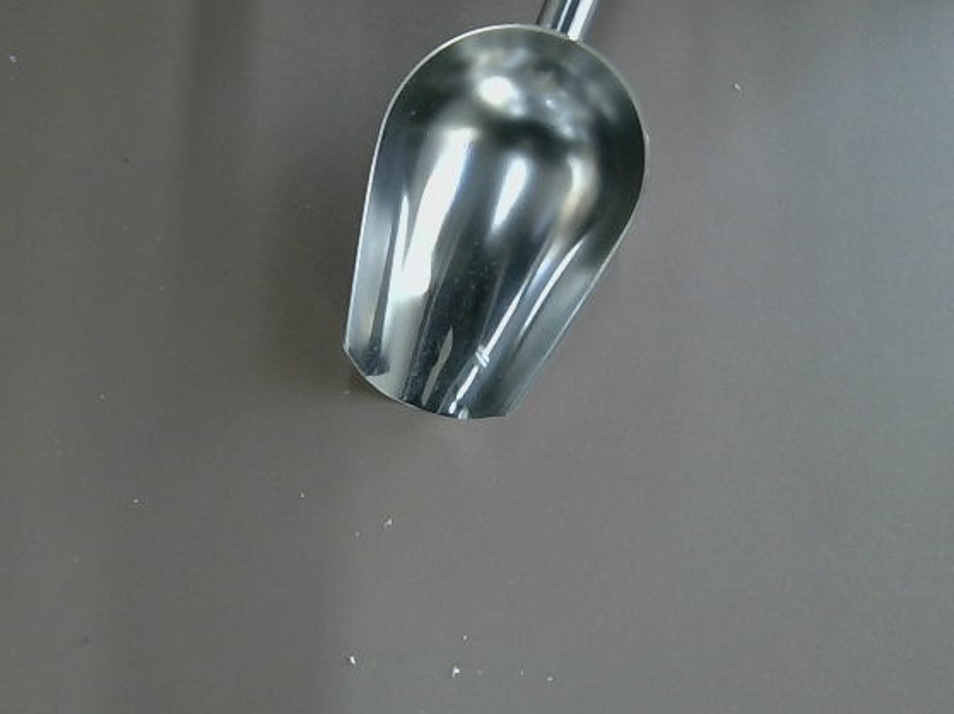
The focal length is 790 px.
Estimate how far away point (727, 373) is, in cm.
32.4
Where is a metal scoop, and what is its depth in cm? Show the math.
Pixel: (493, 234)
Opposite edges: (380, 133), (642, 182)
Span in the image = √((642 − 380)² + (182 − 133)²) = 267 px
True span ≈ 9.8 cm
Depth = focal length × true span ÷ span in the image = 790 × 9.8 ÷ 267 = 29.0 cm
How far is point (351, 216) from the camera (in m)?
0.328
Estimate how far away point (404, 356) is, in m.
0.309
